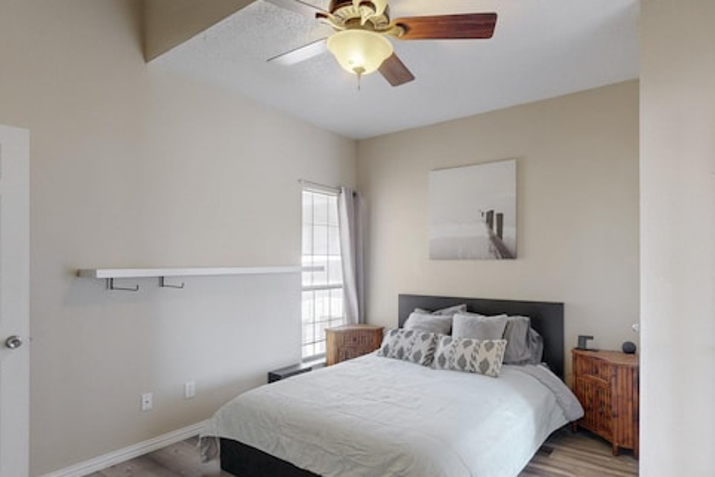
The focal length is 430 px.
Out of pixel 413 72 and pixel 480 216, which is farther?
pixel 480 216

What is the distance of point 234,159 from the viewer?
367 cm

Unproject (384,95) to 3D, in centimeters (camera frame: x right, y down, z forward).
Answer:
(22, -120, 372)

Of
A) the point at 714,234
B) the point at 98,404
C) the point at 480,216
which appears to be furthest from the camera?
the point at 480,216

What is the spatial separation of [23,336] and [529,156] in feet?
12.8

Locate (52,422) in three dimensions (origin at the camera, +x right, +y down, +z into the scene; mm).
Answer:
(-1838, 1113, 2512)

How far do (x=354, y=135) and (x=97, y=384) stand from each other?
3.42 metres

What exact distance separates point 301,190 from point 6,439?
2903mm

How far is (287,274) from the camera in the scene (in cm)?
413

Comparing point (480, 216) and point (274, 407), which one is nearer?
point (274, 407)

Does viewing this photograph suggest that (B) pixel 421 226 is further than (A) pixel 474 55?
Yes

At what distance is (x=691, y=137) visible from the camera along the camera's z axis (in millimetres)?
2250

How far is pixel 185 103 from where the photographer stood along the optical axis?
333cm

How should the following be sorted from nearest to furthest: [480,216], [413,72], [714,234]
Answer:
[714,234]
[413,72]
[480,216]

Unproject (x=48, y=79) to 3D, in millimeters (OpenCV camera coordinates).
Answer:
(-1853, -947, 2605)

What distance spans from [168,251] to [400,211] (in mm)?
2414

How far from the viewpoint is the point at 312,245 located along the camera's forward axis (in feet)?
14.8

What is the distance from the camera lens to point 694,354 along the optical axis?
2.18 meters

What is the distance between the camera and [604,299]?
344cm

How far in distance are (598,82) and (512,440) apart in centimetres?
278

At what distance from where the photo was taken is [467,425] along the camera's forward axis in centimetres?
217

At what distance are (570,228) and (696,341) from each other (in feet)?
5.20

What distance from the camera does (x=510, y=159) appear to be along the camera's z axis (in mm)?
3969
